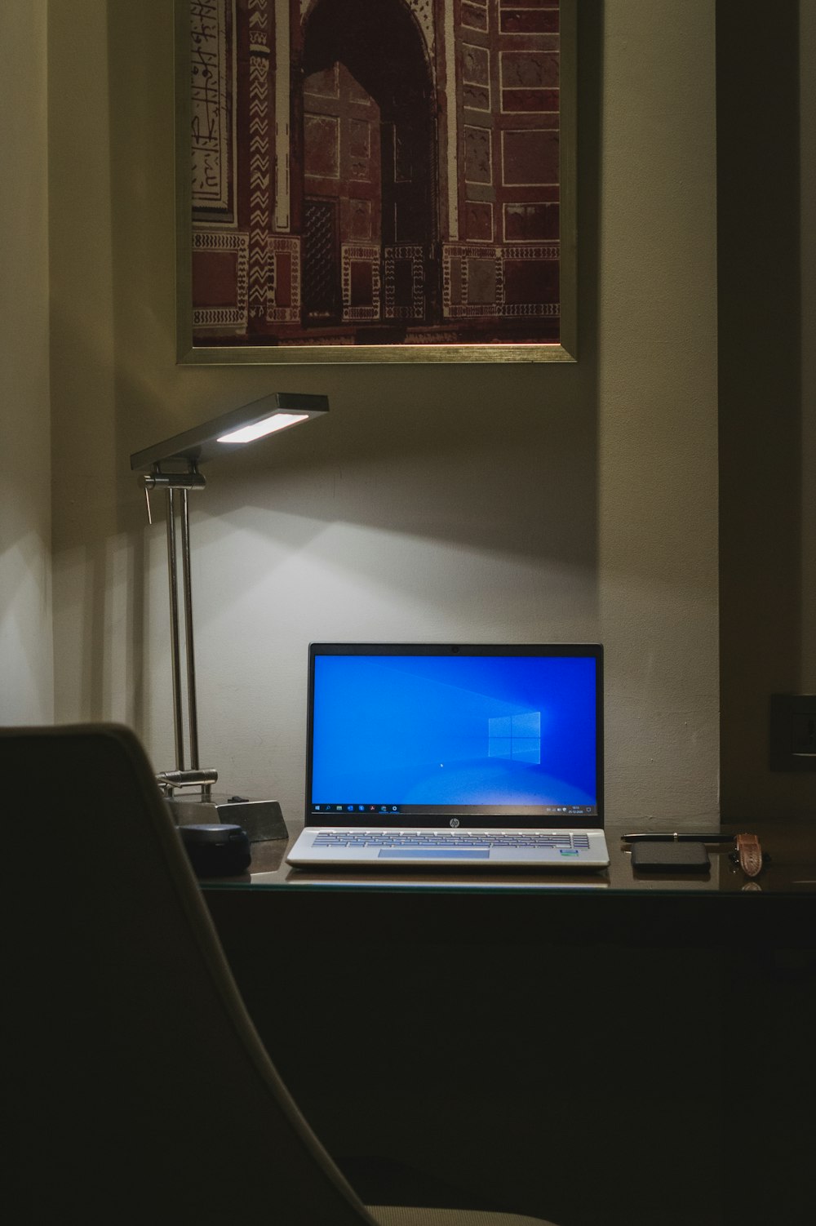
<question>The laptop seen at (x=454, y=757) — depth? [feet] A rough figure will do. Answer in a sentence.</question>
<answer>From where the picture was taken, the laptop seen at (x=454, y=757) is about 6 ft away.</answer>
<question>please estimate depth for the laptop screen bezel seen at (x=459, y=812)
[feet] A rough figure will do. Answer in a sentence.</question>
<answer>The laptop screen bezel seen at (x=459, y=812) sits 6 ft from the camera.</answer>
<question>Is it more than 4 ft from the camera to the pen seen at (x=676, y=837)? Reply YES or NO.</question>
<answer>YES</answer>
<question>I'm wondering how far the pen seen at (x=676, y=837) is from the surface at (x=438, y=407). [feet] A rough figure will do. Answer in a sentence.</question>
<answer>The segment joining the surface at (x=438, y=407) and the pen seen at (x=676, y=837) has a length of 2 ft.</answer>
<question>Give me the range from the camera to the black wallet seen at (x=671, y=857). [feet] A rough figure will do. Answer in a sentence.</question>
<answer>The black wallet seen at (x=671, y=857) sits 6 ft from the camera.</answer>
<question>What is the depth value of the desk lamp seen at (x=181, y=481)? [feet] A rough figure will do. Answer in a sentence.</question>
<answer>Relative to the camera, the desk lamp seen at (x=181, y=481) sits at a depth of 6 ft.</answer>
<question>What's the z-distance of the laptop keyboard seen at (x=452, y=837) from the camera? [feet] A rough figure will do. Answer in a sentence.</question>
<answer>Looking through the camera, the laptop keyboard seen at (x=452, y=837) is about 6 ft away.</answer>
